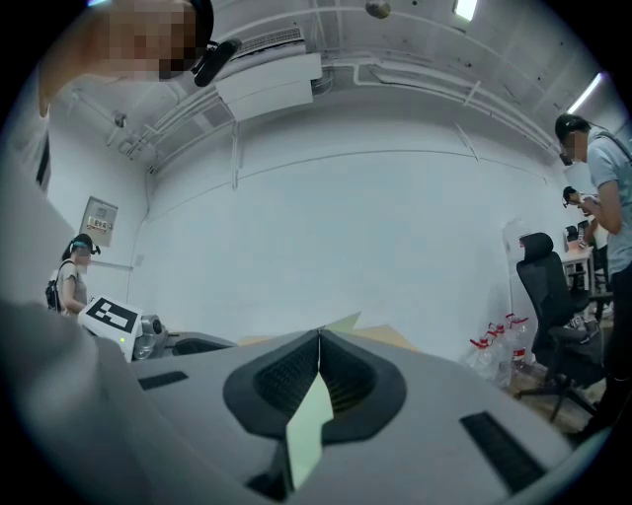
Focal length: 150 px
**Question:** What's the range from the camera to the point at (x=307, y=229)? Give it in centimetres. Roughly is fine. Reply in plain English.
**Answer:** In camera coordinates, the point at (x=307, y=229) has a depth of 108 cm.

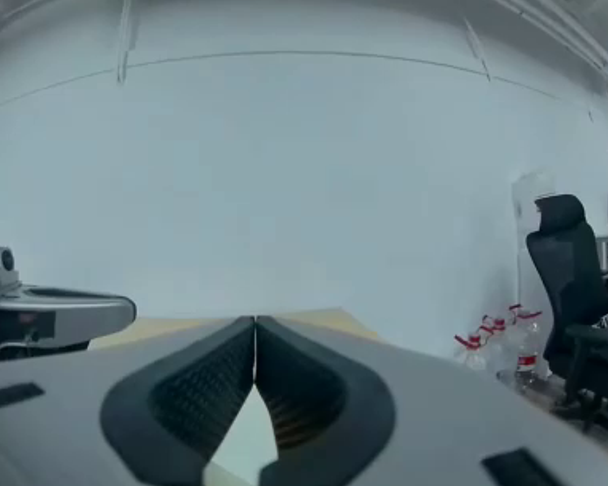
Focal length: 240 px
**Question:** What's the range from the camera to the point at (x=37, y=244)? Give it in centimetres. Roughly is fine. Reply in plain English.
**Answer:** In camera coordinates, the point at (x=37, y=244) has a depth of 84 cm.

